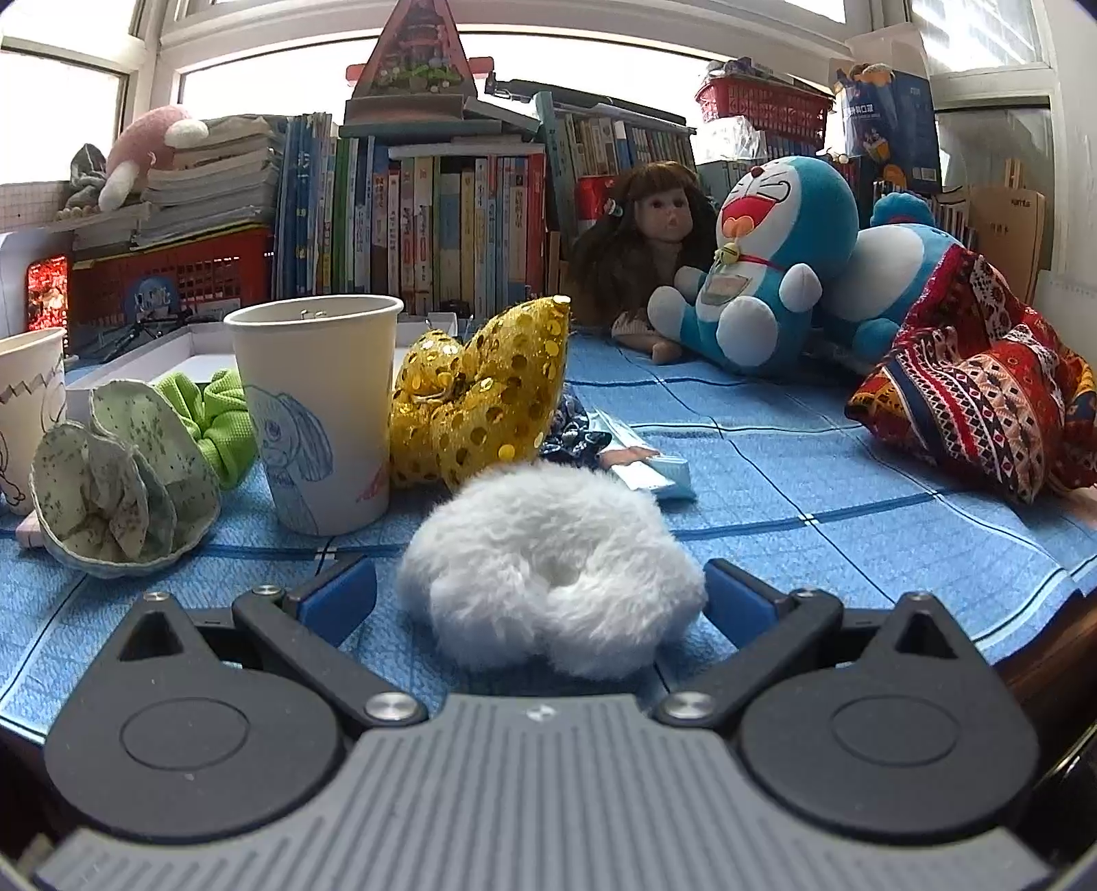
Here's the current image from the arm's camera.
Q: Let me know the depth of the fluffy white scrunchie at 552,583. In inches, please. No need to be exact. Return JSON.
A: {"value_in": 5}
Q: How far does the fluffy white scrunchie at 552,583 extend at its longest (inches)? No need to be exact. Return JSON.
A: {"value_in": 3}
